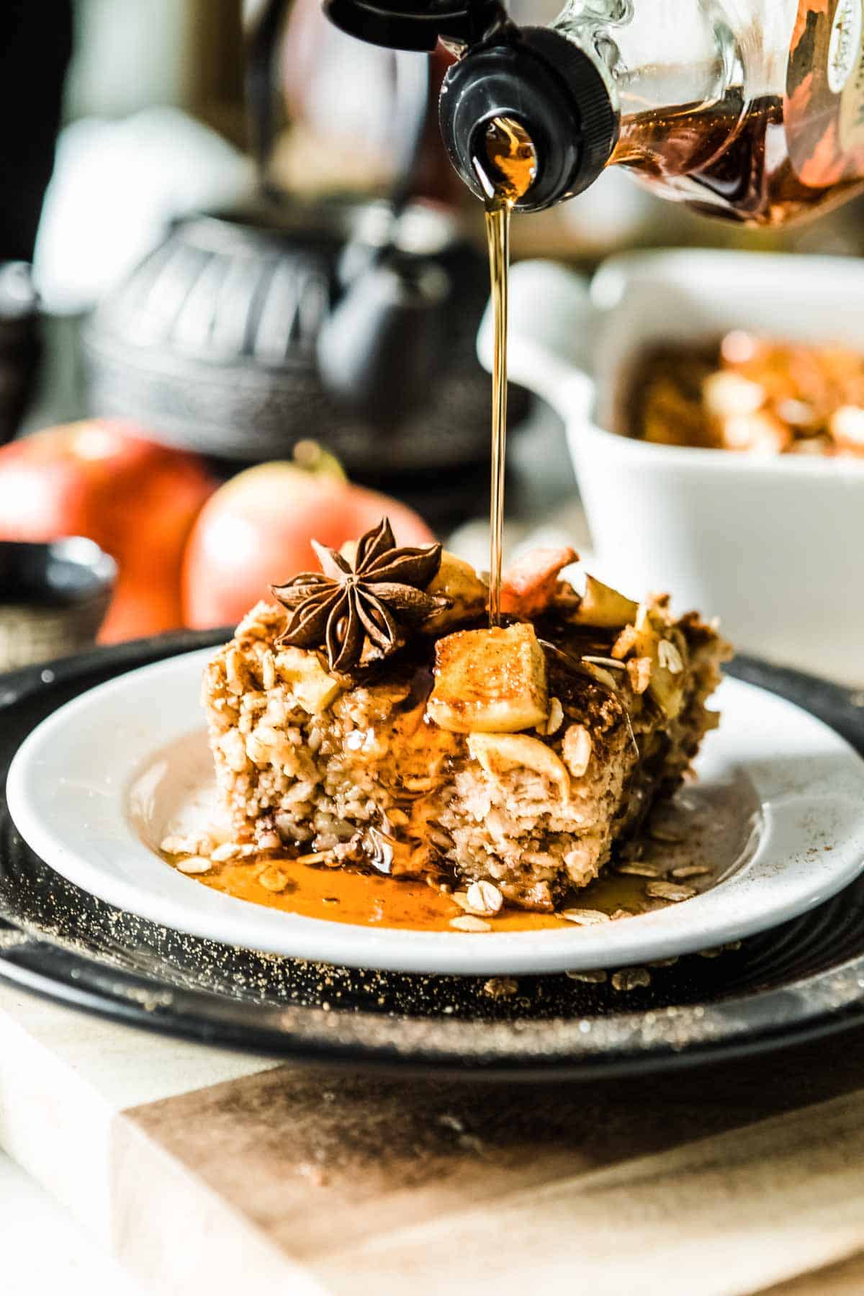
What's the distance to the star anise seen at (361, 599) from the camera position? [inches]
16.8 in
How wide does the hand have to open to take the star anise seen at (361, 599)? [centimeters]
3.5 cm
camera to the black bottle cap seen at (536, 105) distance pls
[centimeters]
37.5 cm
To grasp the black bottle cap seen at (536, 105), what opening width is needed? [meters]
0.031 m
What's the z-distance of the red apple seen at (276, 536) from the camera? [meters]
0.636 m
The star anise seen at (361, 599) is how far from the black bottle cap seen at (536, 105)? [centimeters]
10.2 cm
